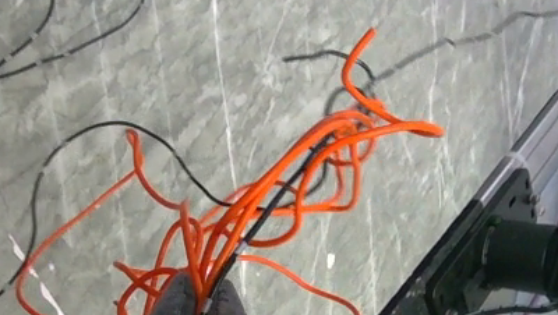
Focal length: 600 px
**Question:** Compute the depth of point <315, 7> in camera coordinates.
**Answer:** around 40.0 centimetres

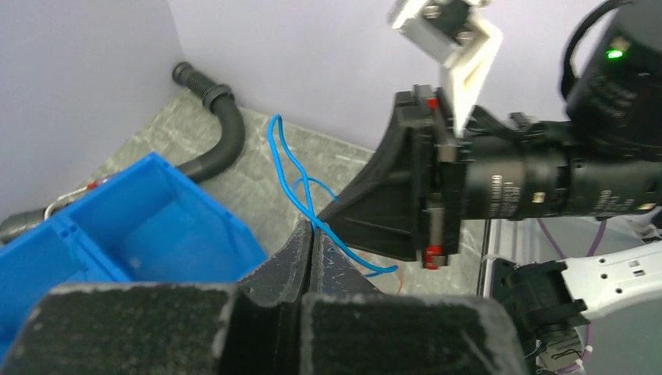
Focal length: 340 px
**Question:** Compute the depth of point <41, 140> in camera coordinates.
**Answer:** around 51.7 centimetres

